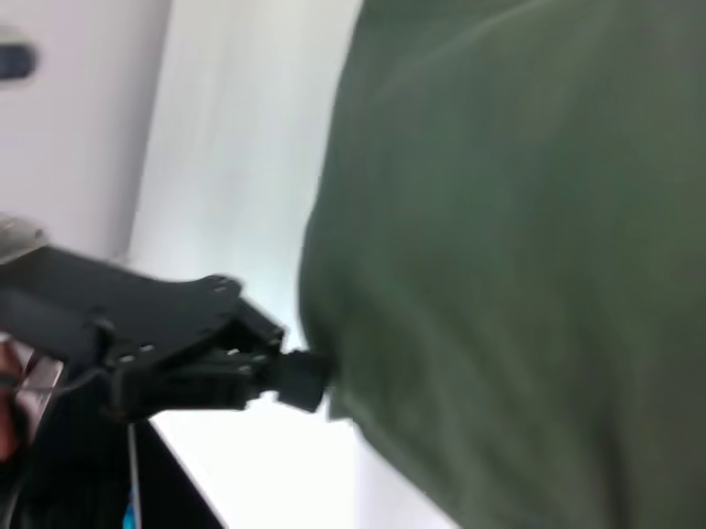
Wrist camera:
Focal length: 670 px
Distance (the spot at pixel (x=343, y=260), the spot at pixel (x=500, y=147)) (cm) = 11
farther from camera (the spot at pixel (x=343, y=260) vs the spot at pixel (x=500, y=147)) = spot at pixel (x=343, y=260)
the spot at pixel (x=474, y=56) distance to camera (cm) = 28
